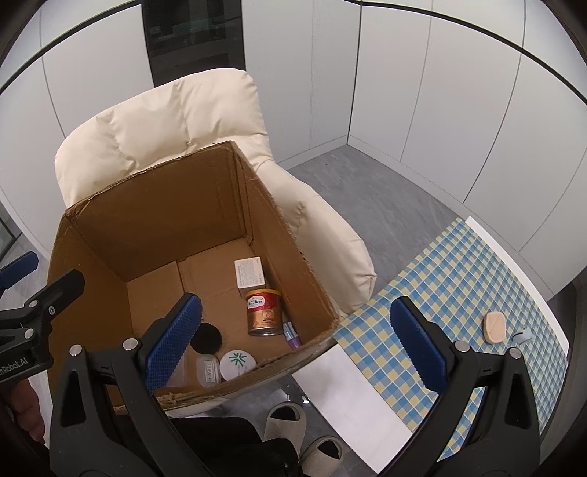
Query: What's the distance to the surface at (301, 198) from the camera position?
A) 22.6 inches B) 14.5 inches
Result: B)
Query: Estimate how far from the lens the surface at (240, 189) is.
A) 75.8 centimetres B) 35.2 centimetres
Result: B)
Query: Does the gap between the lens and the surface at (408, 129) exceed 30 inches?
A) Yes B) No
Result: A)
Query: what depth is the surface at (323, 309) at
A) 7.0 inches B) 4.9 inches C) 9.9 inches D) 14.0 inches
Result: A)
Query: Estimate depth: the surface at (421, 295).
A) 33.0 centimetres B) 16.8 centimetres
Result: A)
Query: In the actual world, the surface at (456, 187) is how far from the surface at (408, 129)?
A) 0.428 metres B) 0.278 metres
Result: A)
